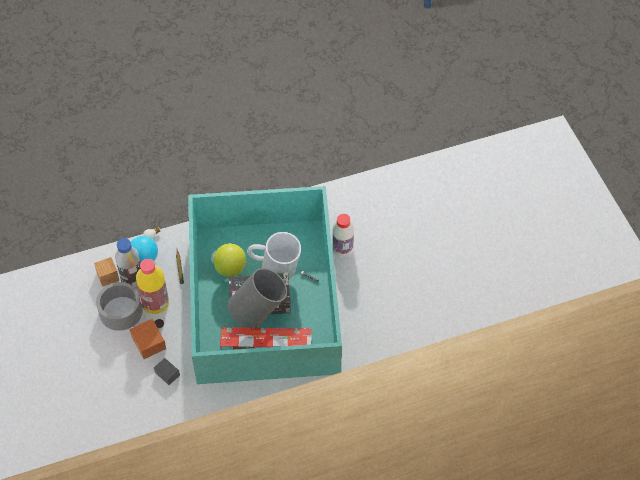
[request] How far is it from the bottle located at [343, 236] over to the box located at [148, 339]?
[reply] Approx. 0.47 m
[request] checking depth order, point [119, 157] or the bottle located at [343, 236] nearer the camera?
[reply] The bottle located at [343, 236]
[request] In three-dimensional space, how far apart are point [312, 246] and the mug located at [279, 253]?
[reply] Approx. 0.10 m
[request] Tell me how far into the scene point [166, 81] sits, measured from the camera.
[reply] Approx. 3.98 m
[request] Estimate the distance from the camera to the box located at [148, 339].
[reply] Approx. 2.50 m
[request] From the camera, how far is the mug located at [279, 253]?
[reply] Approx. 2.60 m
